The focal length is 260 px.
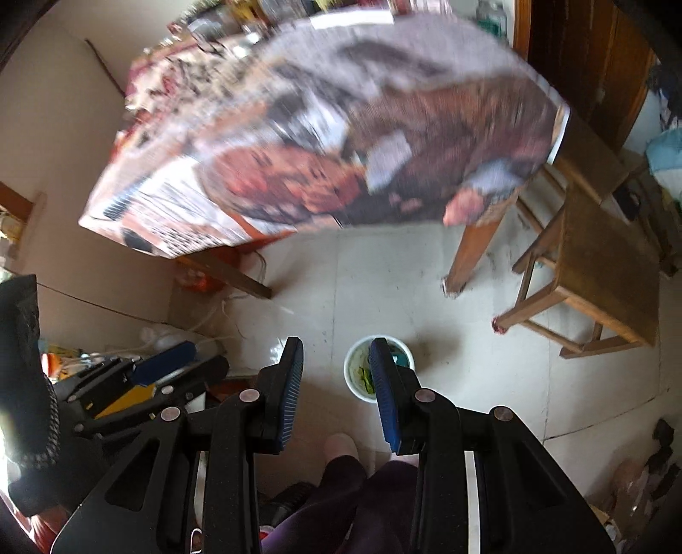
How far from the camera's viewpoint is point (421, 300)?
32.32 inches

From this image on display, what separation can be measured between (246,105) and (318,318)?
0.742m

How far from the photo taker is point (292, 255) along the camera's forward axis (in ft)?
3.307

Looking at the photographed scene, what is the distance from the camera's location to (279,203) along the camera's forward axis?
31.8 cm

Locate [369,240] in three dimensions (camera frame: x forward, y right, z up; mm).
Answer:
(935, 133, 150)

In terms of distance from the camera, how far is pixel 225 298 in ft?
3.323

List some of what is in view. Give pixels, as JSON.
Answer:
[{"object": "wooden stool", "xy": [597, 272]}]

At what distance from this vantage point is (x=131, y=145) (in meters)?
0.350

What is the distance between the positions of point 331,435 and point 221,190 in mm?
790

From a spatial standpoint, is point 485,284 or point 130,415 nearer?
point 130,415

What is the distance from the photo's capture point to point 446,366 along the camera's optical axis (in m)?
0.735

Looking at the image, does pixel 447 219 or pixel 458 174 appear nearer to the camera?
pixel 458 174

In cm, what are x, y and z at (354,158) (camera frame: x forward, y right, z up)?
(23.7, 2.1, 12.1)

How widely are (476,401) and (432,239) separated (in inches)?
22.47

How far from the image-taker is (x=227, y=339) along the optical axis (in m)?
0.976

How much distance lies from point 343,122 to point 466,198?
0.581 feet

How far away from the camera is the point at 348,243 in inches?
37.64

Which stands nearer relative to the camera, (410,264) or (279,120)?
(279,120)
